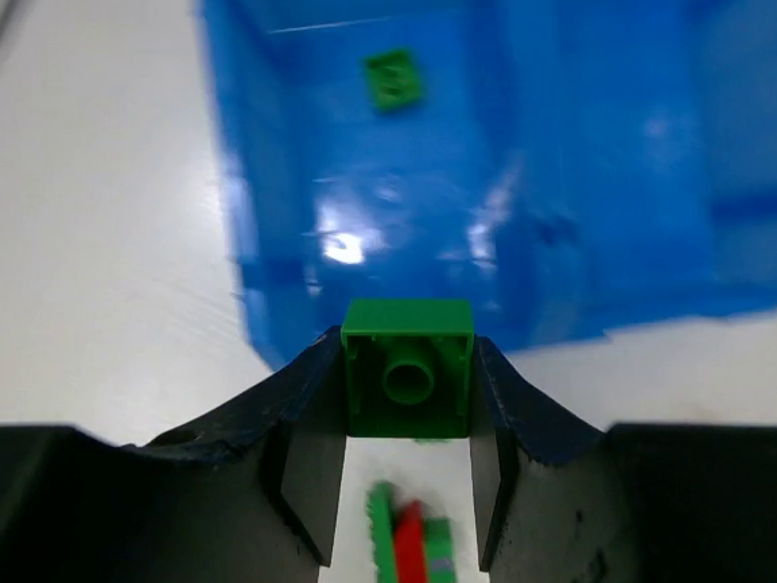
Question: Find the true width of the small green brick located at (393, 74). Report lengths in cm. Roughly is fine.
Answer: Somewhere near 3 centimeters.

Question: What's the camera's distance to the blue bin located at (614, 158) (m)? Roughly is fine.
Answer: The depth is 0.36 meters.

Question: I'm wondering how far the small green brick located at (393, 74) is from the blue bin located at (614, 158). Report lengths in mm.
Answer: Best guess: 158 millimeters.

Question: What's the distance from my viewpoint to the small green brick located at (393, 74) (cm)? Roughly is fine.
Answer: It's 34 centimeters away.

